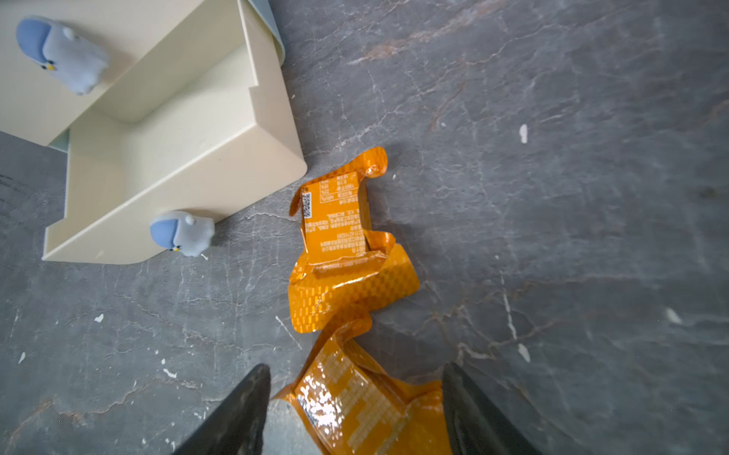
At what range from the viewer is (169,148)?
213mm

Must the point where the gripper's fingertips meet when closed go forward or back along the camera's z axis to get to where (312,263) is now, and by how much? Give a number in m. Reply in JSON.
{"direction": "forward", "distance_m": 0.032}

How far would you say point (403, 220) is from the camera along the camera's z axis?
131 millimetres

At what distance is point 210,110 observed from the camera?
202 millimetres

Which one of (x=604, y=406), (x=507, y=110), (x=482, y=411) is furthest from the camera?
(x=507, y=110)

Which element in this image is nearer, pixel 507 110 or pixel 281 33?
pixel 507 110

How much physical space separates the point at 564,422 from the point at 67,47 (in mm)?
265

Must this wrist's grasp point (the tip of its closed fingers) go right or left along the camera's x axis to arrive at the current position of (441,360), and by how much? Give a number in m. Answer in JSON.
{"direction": "right", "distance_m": 0.036}

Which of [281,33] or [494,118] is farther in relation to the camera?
[281,33]

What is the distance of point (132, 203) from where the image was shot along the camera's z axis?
140mm

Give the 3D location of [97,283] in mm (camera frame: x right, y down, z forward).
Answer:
(-224, 46, 220)

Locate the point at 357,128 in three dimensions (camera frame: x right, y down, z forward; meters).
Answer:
(0.000, -0.055, 0.154)

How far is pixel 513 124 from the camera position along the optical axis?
121mm

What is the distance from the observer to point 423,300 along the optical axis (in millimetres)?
119

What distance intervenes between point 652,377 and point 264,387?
0.436 feet

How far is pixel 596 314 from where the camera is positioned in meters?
0.095

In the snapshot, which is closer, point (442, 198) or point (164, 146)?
point (442, 198)

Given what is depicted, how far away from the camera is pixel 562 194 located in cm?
10.8

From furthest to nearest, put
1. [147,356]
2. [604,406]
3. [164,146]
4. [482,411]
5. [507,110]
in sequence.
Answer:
[164,146] > [147,356] > [507,110] > [604,406] > [482,411]

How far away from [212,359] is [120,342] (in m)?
0.096

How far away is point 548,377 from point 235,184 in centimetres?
17.2

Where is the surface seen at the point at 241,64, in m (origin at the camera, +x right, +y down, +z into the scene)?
(-0.089, -0.118, 0.198)

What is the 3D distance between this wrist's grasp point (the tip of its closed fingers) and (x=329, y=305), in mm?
34

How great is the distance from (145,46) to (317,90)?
10.1cm

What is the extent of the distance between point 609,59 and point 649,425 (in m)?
0.134

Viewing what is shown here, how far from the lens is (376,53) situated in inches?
6.31

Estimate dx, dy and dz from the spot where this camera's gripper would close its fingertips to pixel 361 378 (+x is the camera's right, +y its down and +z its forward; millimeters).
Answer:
(1, 7, 8)
